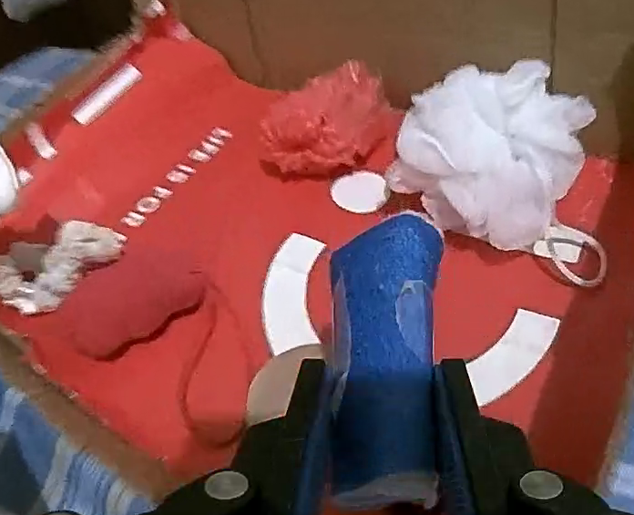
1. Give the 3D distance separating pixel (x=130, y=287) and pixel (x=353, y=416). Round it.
roughly 17 cm
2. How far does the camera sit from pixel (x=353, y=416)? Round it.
roughly 11 cm
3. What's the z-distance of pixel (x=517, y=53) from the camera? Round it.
roughly 27 cm
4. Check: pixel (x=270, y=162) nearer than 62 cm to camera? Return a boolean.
true
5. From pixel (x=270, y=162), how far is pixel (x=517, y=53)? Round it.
roughly 16 cm
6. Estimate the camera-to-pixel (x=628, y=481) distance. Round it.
roughly 17 cm
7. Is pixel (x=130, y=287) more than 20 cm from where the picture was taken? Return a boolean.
true
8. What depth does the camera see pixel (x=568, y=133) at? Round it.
roughly 24 cm
